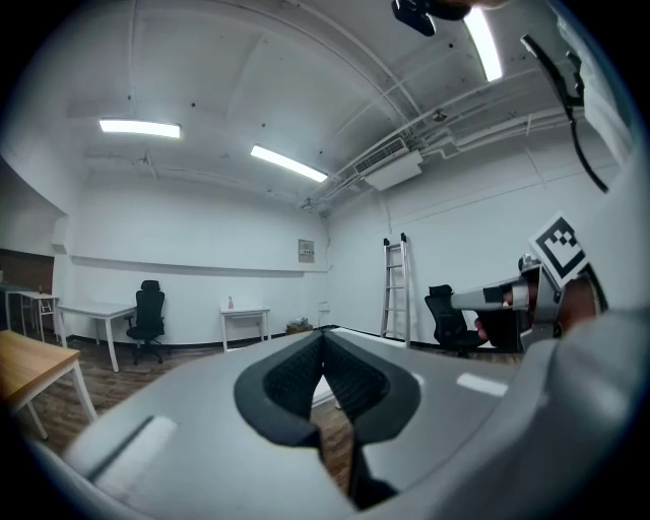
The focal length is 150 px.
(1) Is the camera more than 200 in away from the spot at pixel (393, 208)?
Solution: No.
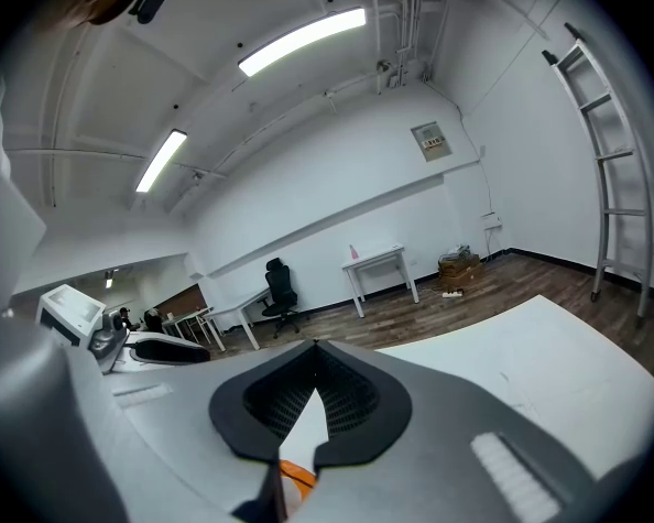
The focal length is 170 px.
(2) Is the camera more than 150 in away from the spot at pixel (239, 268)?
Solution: No.
